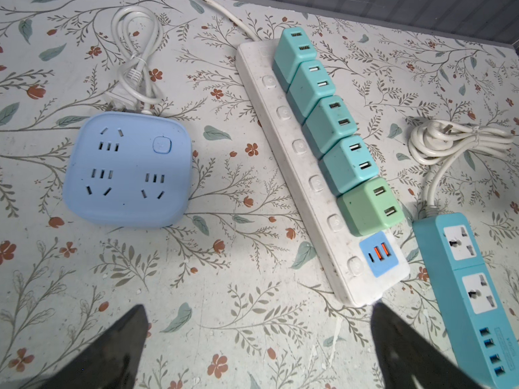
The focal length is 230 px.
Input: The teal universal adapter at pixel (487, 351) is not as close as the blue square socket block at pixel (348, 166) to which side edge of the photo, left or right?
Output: left
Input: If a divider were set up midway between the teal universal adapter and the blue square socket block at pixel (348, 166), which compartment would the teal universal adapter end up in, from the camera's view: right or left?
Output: right
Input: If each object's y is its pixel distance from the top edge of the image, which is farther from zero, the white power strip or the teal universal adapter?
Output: the teal universal adapter
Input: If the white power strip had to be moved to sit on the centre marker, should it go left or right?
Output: left
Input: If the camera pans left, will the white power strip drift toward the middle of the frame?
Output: no
